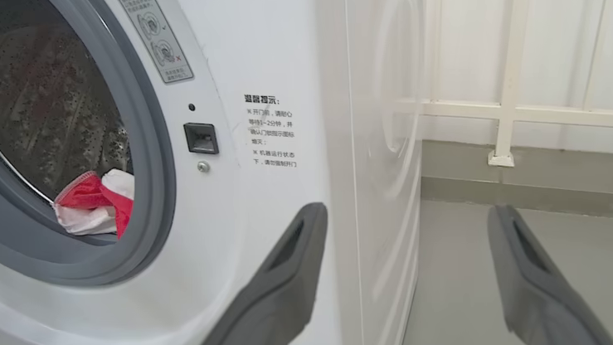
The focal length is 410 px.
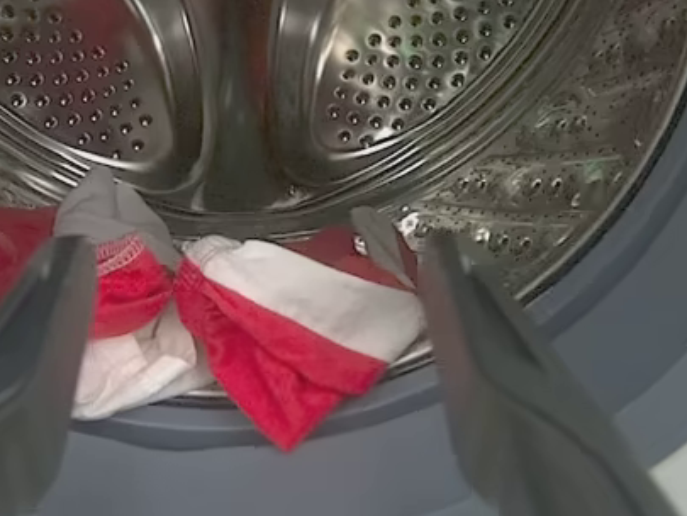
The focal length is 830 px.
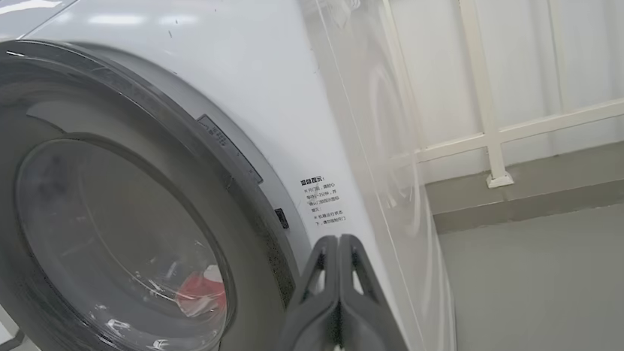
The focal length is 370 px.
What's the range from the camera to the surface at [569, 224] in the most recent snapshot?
97.3 cm
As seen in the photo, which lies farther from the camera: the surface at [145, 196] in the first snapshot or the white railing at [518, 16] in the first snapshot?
the white railing at [518, 16] in the first snapshot
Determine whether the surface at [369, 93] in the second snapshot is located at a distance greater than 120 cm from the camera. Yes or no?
no
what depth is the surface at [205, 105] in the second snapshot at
56.5 cm
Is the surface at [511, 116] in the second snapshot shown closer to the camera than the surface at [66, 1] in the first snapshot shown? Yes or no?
no
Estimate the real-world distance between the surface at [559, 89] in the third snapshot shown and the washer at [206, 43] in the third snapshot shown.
121.0 cm
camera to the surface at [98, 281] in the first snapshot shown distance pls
42.9 cm
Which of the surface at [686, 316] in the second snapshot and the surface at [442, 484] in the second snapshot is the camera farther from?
the surface at [442, 484] in the second snapshot
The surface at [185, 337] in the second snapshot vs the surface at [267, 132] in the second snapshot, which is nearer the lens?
the surface at [185, 337] in the second snapshot
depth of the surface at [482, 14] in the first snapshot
109.6 cm
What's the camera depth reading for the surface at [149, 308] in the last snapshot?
56.1 cm
